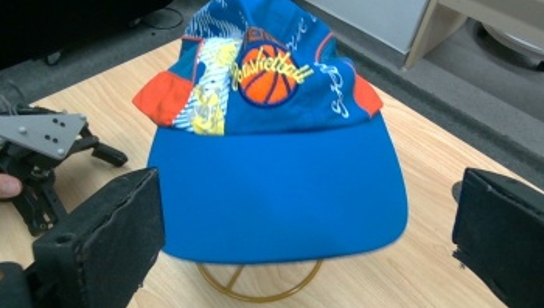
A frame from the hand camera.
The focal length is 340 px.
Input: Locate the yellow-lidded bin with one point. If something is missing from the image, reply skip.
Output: skip
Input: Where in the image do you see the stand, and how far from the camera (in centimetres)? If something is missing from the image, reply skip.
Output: (260, 299), 35 cm
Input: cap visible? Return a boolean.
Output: True
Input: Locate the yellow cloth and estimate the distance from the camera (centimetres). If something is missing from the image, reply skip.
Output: skip
